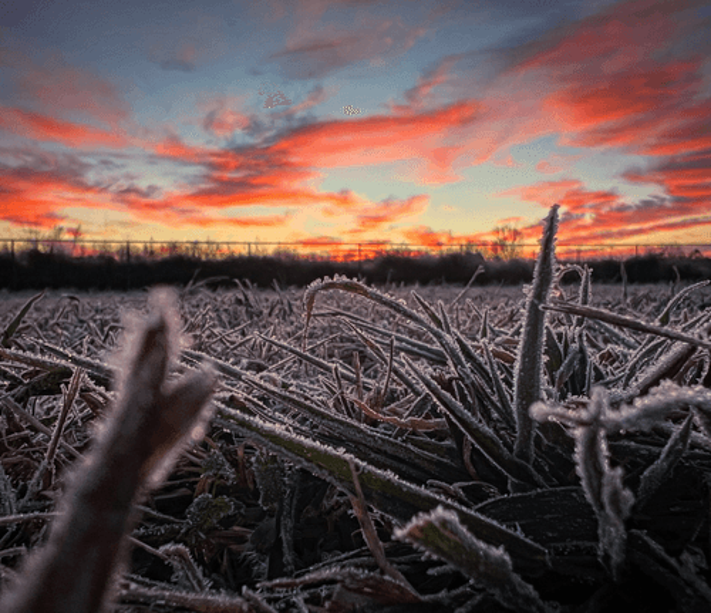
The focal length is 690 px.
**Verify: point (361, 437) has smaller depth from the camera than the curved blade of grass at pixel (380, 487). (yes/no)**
No

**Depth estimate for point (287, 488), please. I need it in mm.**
167 mm

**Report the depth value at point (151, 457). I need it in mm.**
68 mm

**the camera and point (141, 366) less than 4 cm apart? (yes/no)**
No

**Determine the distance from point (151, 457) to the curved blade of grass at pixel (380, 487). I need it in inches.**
2.5 in

